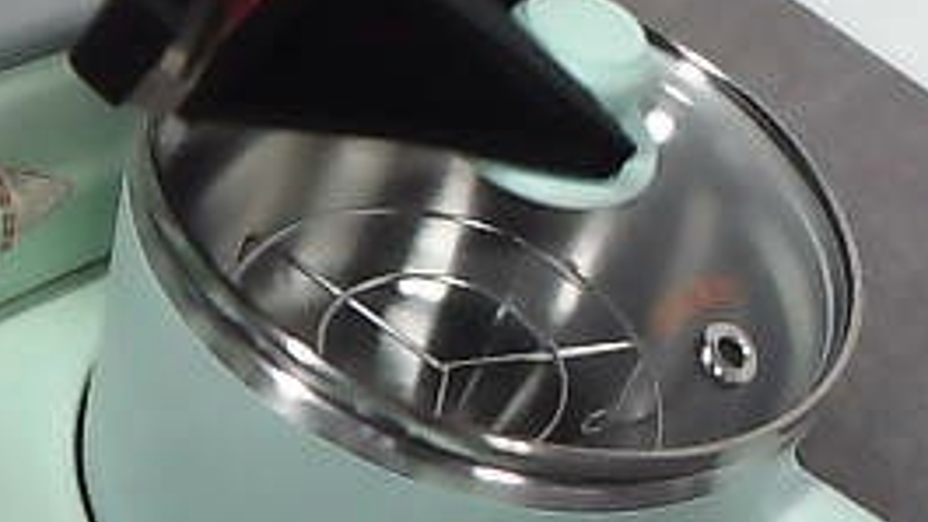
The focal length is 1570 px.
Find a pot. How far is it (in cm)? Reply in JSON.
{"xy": [467, 520], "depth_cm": 28.8}
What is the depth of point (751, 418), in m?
0.336
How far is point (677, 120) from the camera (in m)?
0.379
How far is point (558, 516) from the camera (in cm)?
29.0
